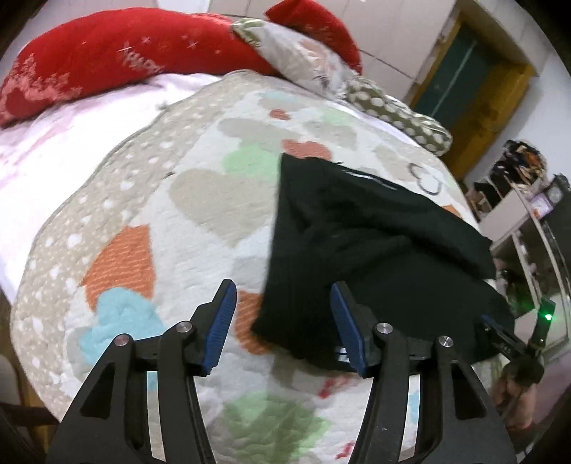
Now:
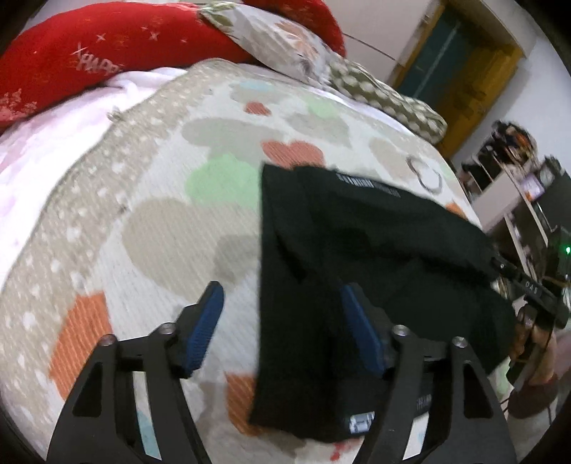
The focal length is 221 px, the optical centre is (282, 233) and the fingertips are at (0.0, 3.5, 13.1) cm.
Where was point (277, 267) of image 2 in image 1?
[289, 224]
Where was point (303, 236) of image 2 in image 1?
[310, 203]
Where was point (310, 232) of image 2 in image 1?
[316, 201]
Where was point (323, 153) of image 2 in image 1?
[332, 153]
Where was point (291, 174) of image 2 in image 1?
[304, 163]
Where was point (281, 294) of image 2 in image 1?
[289, 239]
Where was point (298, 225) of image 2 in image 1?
[308, 198]
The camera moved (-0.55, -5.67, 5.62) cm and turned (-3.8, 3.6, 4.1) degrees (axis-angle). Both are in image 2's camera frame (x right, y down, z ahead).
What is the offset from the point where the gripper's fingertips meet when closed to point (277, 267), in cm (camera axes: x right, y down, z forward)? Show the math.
In image 1: (289, 224)
Lens distortion: small
Corrected for the turn = (289, 224) rotated by (3.8, -3.6, -4.1) degrees = (274, 209)
Disparity in y = 209 − 267 = -58 px
Pixels from centre = 209 − 233 = -24 px
Depth = (focal length × move down − pixels from centre × move ahead) / disparity = (221 × (-5.67) − (-24) × 5.62) / (-58) = (-1253.07 − (-134.88)) / (-58) = -1118.19 / (-58) = 19.3 cm
Right of the camera = (x − centre x) × depth / focal length = (277 − 282) × 19.3 / 221 = -0.4 cm
Down from the camera = (y − centre y) × depth / focal length = (267 − 233) × 19.3 / 221 = 3.0 cm
From the fingertips = (right, down, depth) − fingertips = (-0.4, 3.0, 19.3) − (0.0, 3.5, 13.1) = (-0.4, -0.5, 6.2) cm
Would closing now pinch that exact spot? no
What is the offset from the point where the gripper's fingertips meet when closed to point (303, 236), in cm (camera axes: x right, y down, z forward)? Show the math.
In image 1: (310, 203)
Lens distortion: small
Corrected for the turn = (310, 203) rotated by (3.8, -3.6, -4.1) degrees = (293, 187)
Disparity in y = 187 − 236 = -49 px
Pixels from centre = 187 − 233 = -46 px
Depth = (focal length × move down − pixels from centre × move ahead) / disparity = (221 × (-5.67) − (-46) × 5.62) / (-49) = (-1253.07 − (-258.52)) / (-49) = -994.55 / (-49) = 20.3 cm
Right of the camera = (x − centre x) × depth / focal length = (303 − 282) × 20.3 / 221 = 1.9 cm
Down from the camera = (y − centre y) × depth / focal length = (236 − 233) × 20.3 / 221 = 0.3 cm
From the fingertips = (right, down, depth) − fingertips = (1.9, 0.3, 20.3) − (0.0, 3.5, 13.1) = (1.9, -3.2, 7.2) cm
Would closing now pinch that exact spot? no
